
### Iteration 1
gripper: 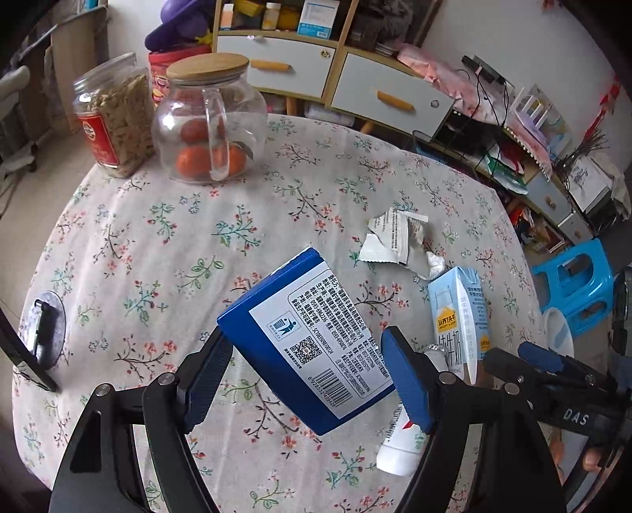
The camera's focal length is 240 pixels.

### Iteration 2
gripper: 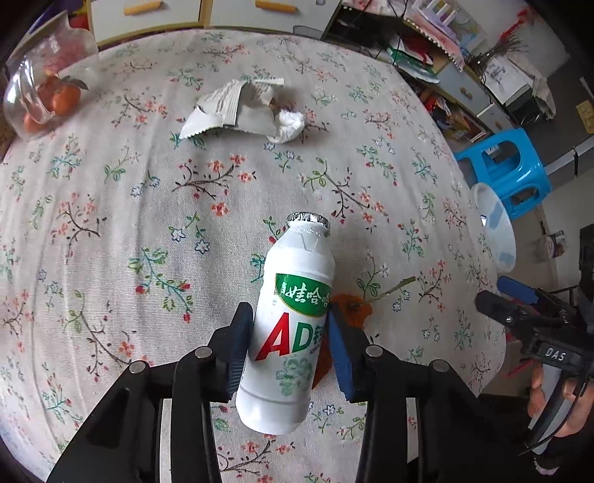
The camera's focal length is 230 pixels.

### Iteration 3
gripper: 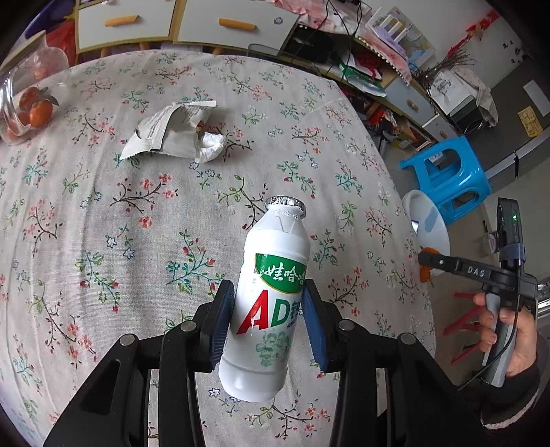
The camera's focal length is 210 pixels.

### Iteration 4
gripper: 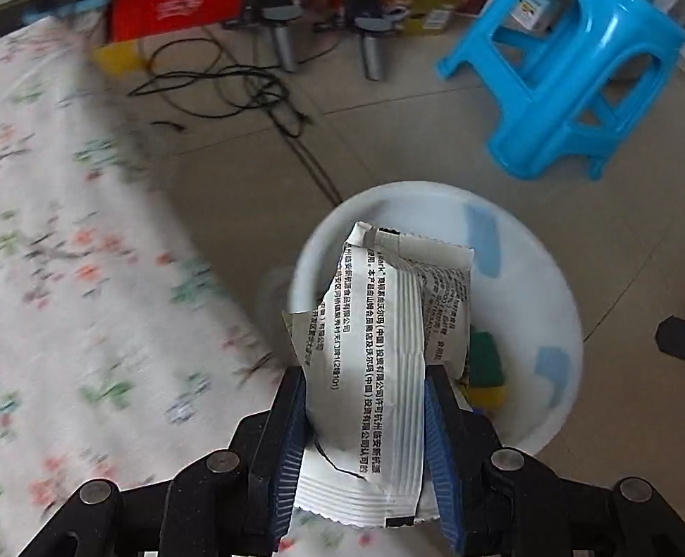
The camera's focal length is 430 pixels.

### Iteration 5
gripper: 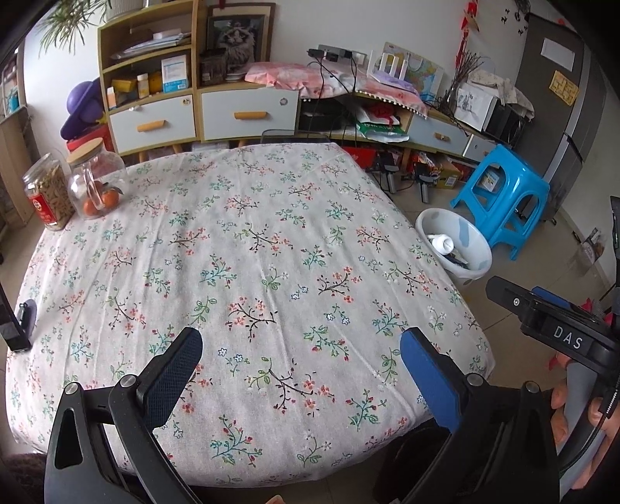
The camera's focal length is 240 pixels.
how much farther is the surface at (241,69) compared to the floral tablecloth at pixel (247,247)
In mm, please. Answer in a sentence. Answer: It's 428 mm farther away.
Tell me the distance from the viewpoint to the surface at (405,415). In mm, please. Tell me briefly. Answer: About 194 mm.
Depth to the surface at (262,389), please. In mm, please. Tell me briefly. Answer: Roughly 207 mm from the viewpoint.
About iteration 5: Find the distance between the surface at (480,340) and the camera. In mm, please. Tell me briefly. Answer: Roughly 250 mm.
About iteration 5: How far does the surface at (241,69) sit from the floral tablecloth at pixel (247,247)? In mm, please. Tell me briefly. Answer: Somewhere around 930 mm.
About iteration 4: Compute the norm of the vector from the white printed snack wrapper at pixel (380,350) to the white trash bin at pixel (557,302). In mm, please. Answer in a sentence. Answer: My estimate is 204 mm.
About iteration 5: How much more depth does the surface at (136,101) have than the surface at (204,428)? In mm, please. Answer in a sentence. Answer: The surface at (136,101) is farther by 437 mm.
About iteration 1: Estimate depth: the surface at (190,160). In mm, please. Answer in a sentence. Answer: I'd say 210 mm.
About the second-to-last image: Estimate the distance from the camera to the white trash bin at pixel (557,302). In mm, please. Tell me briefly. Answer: Estimated at 275 mm.
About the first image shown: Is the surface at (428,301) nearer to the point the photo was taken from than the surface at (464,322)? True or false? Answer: false
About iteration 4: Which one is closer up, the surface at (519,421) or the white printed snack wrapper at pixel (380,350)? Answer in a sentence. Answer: It looks like the white printed snack wrapper at pixel (380,350) is nearer.
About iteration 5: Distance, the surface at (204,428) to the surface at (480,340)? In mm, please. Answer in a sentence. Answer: They're about 355 mm apart.
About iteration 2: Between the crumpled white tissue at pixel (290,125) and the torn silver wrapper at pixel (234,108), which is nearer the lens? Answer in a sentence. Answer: It looks like the torn silver wrapper is nearer.
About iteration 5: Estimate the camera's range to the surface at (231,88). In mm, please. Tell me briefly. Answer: Approximately 684 mm.
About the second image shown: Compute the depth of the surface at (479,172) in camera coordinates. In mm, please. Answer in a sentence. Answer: The camera is 782 mm from the surface at (479,172).
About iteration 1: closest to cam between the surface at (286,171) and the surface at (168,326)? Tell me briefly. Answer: Closer: the surface at (168,326)
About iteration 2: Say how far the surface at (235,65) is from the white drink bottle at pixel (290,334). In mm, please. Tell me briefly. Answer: Best guess: 280 mm.
